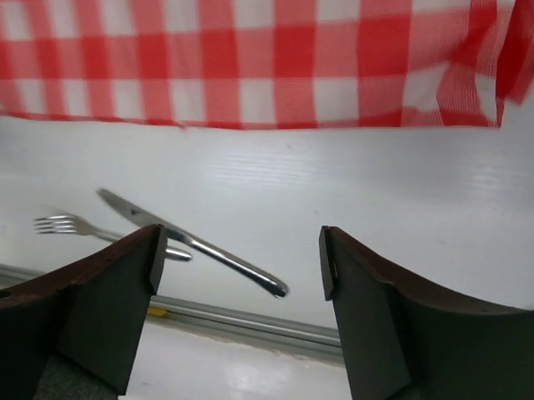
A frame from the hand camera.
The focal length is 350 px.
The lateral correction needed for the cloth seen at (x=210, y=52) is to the left.
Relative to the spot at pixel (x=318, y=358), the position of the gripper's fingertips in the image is higher.
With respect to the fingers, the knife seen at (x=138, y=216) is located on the left.
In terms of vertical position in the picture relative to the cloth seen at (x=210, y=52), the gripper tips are further down.
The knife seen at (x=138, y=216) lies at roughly 14.6 inches from the camera.
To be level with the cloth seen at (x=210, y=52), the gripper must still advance 6.1 inches.
